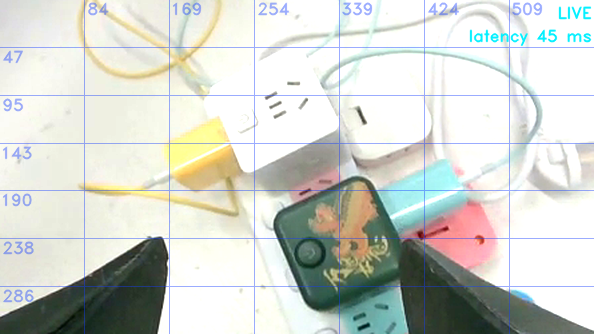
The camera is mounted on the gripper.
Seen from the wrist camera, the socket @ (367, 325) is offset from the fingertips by 4.9 centimeters right.
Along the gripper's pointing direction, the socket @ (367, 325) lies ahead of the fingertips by 5.4 centimeters.
